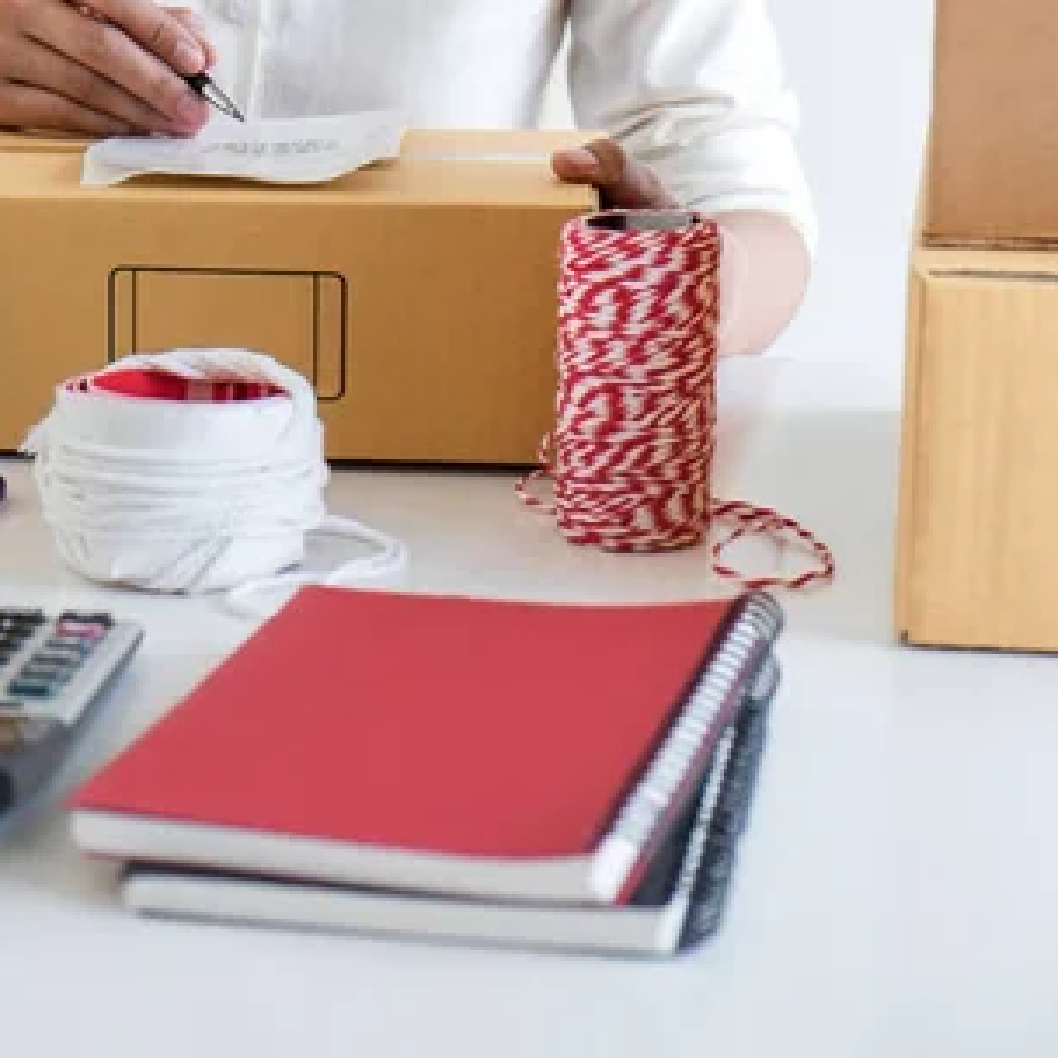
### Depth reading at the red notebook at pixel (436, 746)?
approximately 4.1 feet

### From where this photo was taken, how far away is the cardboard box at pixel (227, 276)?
approximately 5.2 feet

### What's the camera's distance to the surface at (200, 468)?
approximately 4.7 feet

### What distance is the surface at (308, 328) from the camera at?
approximately 5.2 feet

